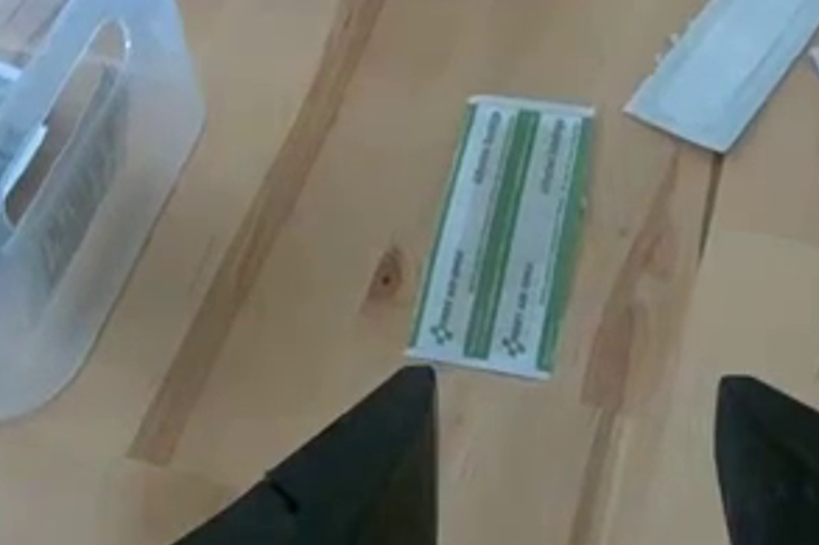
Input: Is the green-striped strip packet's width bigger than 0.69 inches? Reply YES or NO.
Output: YES.
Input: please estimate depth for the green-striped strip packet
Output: Its depth is about 10 inches.
